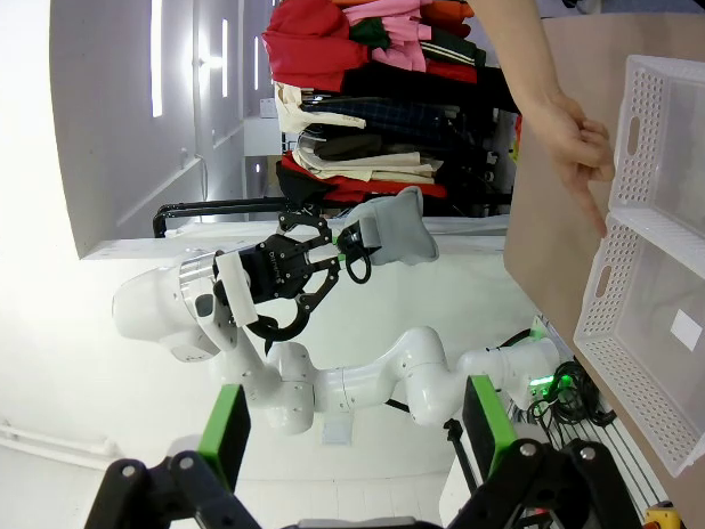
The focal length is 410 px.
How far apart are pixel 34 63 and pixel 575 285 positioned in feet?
7.281

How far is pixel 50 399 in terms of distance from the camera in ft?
7.708

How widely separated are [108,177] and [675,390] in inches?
104.38

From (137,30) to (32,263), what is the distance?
5.477 ft

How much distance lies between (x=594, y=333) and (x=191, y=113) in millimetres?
3960

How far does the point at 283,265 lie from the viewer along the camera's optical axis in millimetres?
489

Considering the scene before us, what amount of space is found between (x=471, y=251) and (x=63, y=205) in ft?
6.695

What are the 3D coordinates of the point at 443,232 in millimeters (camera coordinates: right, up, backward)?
(487, 175, -2191)

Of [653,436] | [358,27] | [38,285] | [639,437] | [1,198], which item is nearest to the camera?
[653,436]

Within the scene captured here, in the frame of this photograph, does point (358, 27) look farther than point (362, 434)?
No

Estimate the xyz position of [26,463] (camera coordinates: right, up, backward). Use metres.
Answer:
(-2.972, -1.802, -2.604)

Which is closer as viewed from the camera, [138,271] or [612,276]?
[612,276]

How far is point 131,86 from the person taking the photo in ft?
7.538

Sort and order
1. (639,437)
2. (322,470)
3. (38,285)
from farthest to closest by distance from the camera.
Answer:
(322,470) > (38,285) > (639,437)

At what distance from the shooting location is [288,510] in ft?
7.858

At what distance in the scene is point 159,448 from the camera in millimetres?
2516

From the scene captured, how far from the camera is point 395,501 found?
2.463 m

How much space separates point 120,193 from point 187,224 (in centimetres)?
50.8

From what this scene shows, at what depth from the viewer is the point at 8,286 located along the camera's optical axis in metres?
1.890

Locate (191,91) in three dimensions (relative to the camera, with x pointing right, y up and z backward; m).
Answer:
(-1.552, 1.670, -3.559)

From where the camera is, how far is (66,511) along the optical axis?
2.299 meters

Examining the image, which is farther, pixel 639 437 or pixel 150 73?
pixel 150 73

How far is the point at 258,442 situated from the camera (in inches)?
94.28
